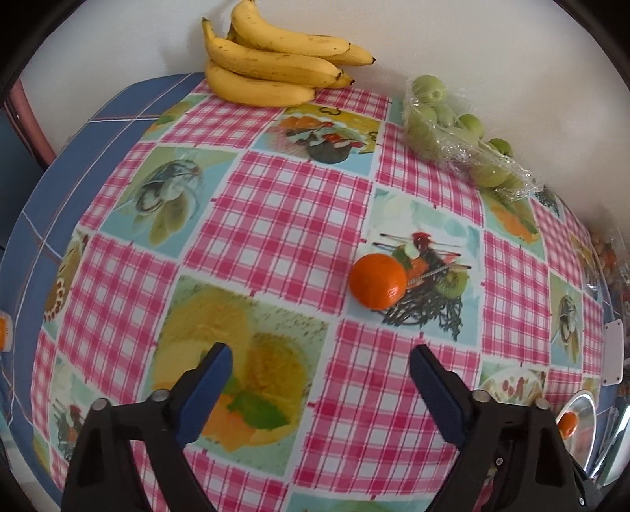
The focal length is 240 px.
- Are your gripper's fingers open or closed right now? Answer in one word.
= Open
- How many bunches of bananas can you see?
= Just one bunch
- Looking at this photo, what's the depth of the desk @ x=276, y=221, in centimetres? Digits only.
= 18.1
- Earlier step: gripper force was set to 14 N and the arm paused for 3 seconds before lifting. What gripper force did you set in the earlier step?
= The gripper force was set to 14 N.
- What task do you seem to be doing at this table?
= You seem to be picking up or sorting the fruit on the table.
